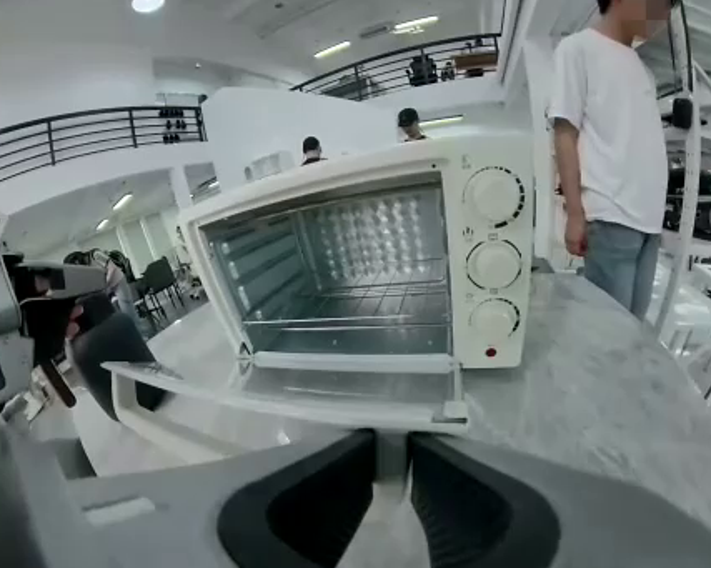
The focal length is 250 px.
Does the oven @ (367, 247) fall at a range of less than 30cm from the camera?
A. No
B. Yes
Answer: A. No
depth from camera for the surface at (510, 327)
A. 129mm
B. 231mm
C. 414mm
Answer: B. 231mm
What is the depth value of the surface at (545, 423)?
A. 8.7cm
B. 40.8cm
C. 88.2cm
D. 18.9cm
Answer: D. 18.9cm
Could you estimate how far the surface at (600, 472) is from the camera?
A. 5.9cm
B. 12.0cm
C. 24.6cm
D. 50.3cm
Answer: B. 12.0cm
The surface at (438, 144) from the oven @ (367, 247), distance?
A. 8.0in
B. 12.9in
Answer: B. 12.9in
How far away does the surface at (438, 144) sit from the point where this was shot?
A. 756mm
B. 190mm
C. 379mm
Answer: B. 190mm
